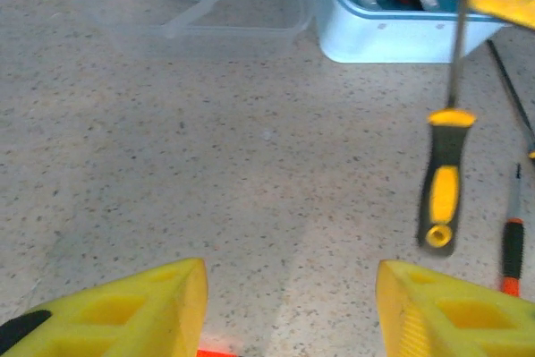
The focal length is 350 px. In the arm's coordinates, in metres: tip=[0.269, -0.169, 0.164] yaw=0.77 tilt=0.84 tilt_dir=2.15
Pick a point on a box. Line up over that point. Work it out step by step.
Box: at (394, 26)
Where the gripper would land: (247, 277)
Error right in the picture ≈ 0.091 m
Error up in the picture ≈ 0.168 m
Picture right, in the arm's axes = (cos(yaw), sin(yaw)) = (cos(0.77), sin(0.77)) = (0.718, 0.696)
Picture up, in the arm's axes = (-sin(yaw), cos(yaw)) = (-0.696, 0.718)
Move = error right × picture right + error up × picture up = 0.091 × (0.718, 0.696) + 0.168 × (-0.696, 0.718) = (-0.052, 0.184) m
Goal = tip + move = (0.269, -0.169) + (-0.052, 0.184) = (0.217, 0.015) m
Length of the move = √((-0.052)² + 0.184²) = 0.191 m
Lined up to begin with (within 0.02 m)? 0.191 ≥ 0.02, so no
